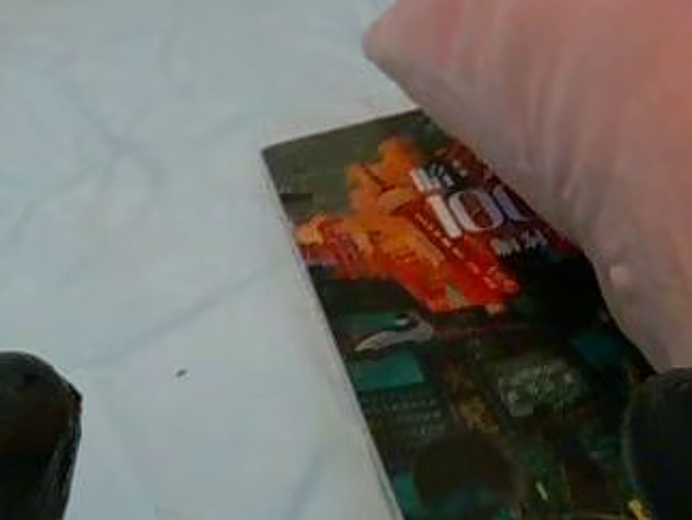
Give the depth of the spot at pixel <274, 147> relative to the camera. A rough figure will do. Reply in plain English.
It's roughly 38 centimetres from the lens.
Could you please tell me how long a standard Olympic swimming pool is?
A standard Olympic swimming pool is 50 metres long.
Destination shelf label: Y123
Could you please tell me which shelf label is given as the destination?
The destination shelf label is Y123.
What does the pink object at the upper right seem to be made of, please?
It seems to be made of soft fabric.
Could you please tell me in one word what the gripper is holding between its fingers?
Nothing
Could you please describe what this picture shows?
A dark book or magazine with an orange design on its cover lies on a pale surface, partly covered by a pink cushion-like object, with dark gripper tips at the lower edges.
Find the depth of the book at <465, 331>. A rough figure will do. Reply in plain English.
Approximately 30 centimetres.
